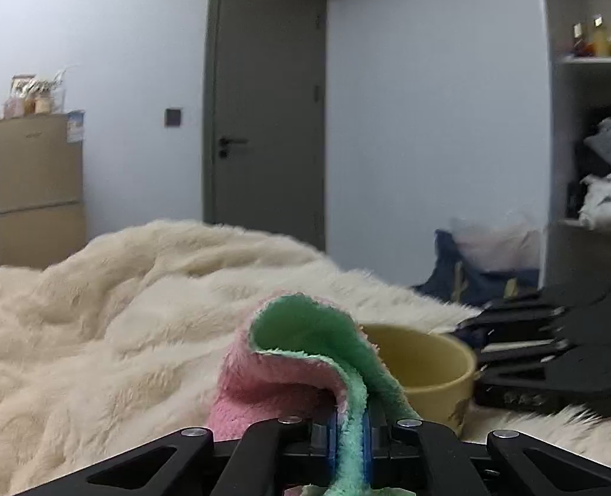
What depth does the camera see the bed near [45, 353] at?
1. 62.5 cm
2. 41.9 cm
1
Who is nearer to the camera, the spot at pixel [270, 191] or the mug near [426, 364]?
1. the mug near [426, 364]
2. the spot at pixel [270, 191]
1
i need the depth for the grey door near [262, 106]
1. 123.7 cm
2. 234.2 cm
2
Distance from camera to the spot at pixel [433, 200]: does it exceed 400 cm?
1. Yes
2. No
2
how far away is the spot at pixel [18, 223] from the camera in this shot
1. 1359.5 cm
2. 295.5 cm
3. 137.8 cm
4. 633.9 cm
3
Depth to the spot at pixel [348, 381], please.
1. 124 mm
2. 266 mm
1
